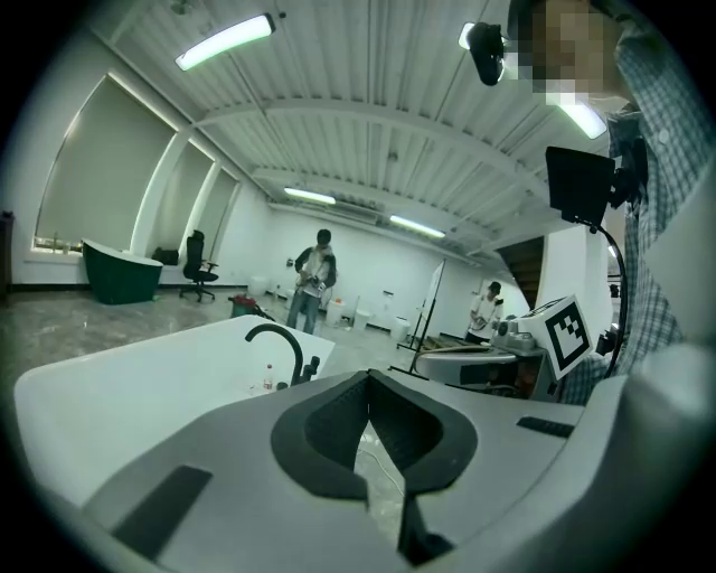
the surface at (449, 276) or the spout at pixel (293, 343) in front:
the spout at pixel (293, 343)
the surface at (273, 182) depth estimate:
11.9 feet
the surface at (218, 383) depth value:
2.7 feet
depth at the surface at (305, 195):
10.9 feet
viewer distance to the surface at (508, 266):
10.6 feet
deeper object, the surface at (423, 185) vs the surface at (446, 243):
the surface at (446, 243)
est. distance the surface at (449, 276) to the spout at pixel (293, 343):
16.0 feet
